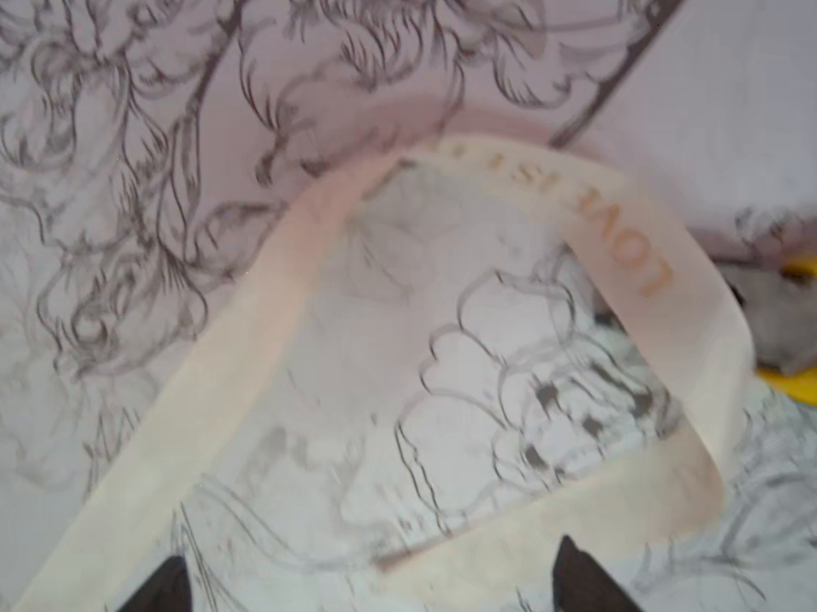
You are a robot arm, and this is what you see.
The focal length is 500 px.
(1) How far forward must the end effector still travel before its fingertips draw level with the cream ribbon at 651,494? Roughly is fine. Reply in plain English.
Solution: Along the gripper's pointing direction, the cream ribbon at 651,494 lies ahead of the fingertips by 2 in.
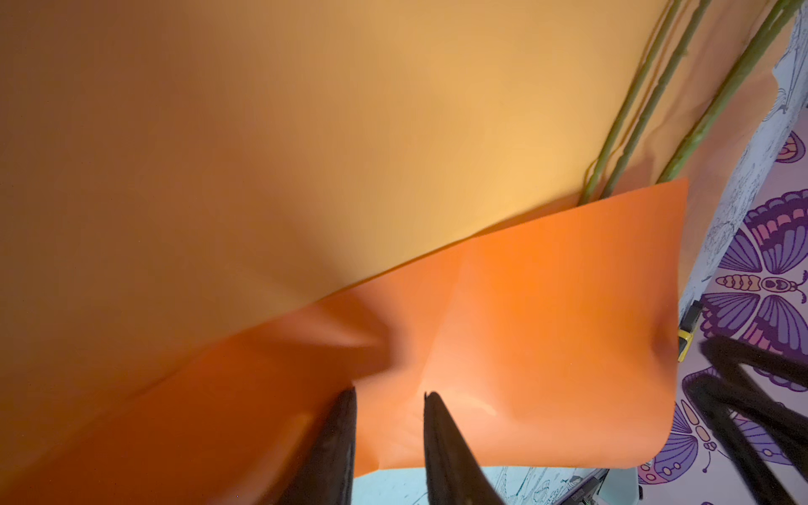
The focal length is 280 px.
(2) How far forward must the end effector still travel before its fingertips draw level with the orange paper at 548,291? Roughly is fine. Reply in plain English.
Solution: Along the gripper's pointing direction, the orange paper at 548,291 lies ahead of the fingertips by 2 in.
